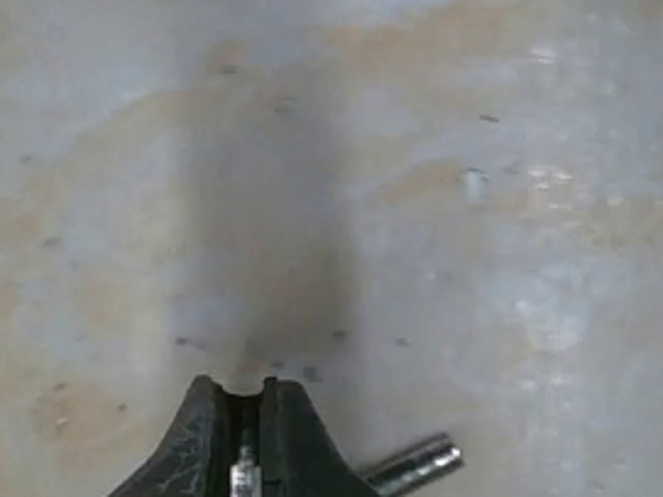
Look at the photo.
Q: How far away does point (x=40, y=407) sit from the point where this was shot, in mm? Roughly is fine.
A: 157
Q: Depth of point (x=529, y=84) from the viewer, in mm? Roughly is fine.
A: 145
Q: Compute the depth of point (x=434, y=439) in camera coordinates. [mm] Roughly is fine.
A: 159
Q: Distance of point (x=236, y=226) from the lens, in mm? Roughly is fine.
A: 150
